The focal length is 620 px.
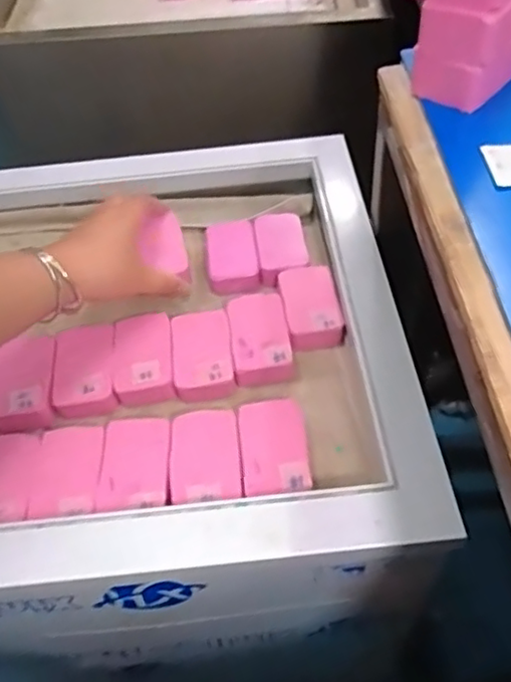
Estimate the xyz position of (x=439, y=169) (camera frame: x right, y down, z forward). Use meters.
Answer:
(0.105, -0.098, 0.349)

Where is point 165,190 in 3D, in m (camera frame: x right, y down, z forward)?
(-0.090, -0.150, 0.608)

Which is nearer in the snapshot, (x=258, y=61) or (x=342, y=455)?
(x=342, y=455)

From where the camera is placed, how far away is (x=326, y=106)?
73.1 centimetres

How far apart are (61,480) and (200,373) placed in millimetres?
122

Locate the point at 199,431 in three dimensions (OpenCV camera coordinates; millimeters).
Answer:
(-40, 62, 443)

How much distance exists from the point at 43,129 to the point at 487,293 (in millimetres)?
624

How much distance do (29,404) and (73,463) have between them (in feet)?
0.210

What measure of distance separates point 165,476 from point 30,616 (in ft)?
0.407

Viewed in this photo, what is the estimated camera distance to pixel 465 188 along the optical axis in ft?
1.125

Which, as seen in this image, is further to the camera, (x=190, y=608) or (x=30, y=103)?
(x=30, y=103)

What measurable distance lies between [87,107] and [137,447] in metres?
0.468

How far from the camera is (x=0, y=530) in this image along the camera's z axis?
39.7 centimetres

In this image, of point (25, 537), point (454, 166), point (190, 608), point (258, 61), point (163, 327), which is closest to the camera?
point (454, 166)

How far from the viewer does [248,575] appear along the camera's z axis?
1.312 feet

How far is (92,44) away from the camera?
2.166 ft

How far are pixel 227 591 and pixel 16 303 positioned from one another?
0.235 m

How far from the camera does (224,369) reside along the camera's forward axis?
47.9 cm

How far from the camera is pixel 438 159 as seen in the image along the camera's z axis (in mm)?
353

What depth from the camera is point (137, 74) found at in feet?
2.294

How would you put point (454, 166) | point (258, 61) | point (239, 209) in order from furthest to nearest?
point (258, 61), point (239, 209), point (454, 166)

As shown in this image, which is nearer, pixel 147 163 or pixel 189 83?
pixel 147 163

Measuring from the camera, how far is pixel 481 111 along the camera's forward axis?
1.223 feet
